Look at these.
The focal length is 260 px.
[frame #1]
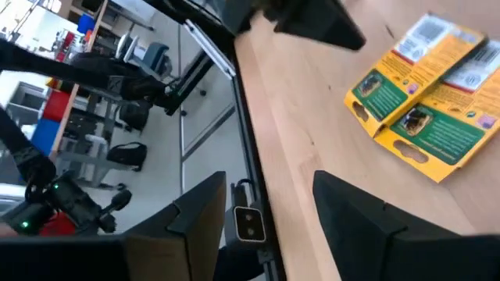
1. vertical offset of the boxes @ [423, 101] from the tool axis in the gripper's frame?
up 0.3 inches
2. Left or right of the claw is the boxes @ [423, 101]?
right
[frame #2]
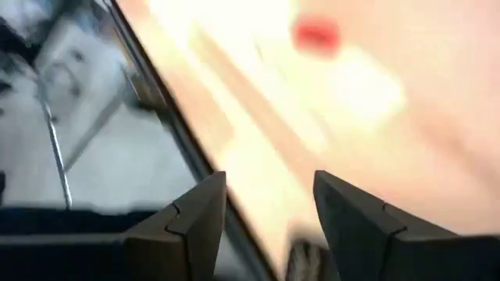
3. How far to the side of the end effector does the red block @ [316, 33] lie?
right 2.2 inches
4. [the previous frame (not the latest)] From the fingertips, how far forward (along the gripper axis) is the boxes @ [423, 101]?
5.0 inches
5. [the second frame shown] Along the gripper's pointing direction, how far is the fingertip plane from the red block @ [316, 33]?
7.0 inches
